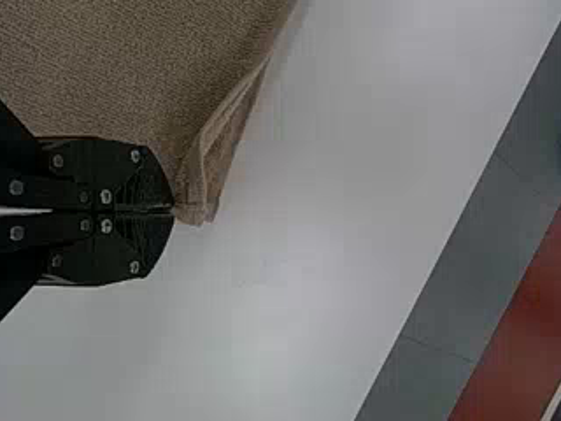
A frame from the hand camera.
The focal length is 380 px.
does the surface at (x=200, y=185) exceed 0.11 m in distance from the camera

Yes.

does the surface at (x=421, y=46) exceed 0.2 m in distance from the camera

Yes.

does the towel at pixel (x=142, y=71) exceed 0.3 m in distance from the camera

No.

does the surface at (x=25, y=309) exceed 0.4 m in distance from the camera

No.

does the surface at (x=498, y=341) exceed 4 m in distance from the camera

No.

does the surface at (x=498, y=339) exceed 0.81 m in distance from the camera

Yes.

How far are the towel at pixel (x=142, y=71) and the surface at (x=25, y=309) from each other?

0.151 m.

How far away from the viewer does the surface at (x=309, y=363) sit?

0.313 m.

